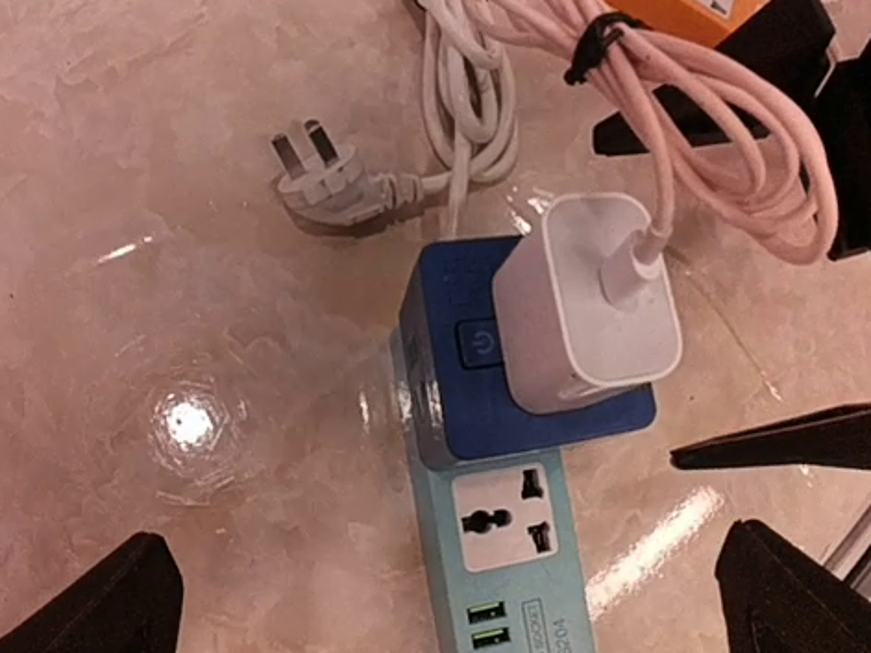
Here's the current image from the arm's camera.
Operator: Would an on-camera flash light the white plug at (587,311) more strongly than the teal power strip at (496,518)? Format: JSON
Robot: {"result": "yes"}
Operator: Suppose the lens is sharp at the distance of the white plug at (587,311). Is the teal power strip at (496,518) blurry from being in front of the focus or behind the focus? Format: JSON
Robot: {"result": "behind the focus"}
Operator: If you read the photo like a line of English text, does the white plug at (587,311) come after or before the middle? Format: JSON
Robot: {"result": "after"}
